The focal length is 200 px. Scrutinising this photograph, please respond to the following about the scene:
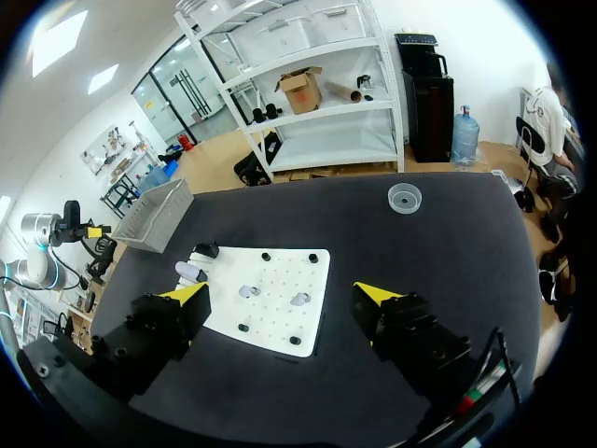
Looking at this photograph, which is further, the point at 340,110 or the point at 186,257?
the point at 340,110

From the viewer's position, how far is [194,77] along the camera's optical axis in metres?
2.690

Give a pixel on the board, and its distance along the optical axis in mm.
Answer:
[308,266], 285 mm

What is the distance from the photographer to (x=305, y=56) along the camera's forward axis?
84.3 cm

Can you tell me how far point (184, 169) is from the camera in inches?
125.96

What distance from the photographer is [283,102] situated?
5.122 feet

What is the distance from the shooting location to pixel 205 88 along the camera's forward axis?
2.887 meters

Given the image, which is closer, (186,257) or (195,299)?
(195,299)

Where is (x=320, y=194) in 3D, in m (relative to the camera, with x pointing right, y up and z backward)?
(0.065, 0.045, -0.381)

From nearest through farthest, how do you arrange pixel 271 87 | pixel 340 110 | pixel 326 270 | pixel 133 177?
pixel 326 270 → pixel 340 110 → pixel 271 87 → pixel 133 177

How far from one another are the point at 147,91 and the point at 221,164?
3086mm

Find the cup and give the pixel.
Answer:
(403, 196)

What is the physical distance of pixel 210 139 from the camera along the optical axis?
3775 millimetres

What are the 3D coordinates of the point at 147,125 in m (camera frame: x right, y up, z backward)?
(-3.372, 2.238, -3.517)

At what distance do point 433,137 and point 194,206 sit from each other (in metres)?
1.538

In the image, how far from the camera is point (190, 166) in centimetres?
312.6

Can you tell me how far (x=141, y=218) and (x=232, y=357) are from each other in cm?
69.9

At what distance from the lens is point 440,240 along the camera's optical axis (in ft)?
0.743

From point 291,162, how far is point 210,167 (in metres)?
1.576
